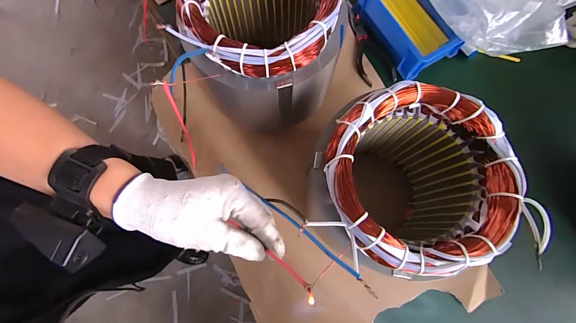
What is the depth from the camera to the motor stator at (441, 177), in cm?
28.4
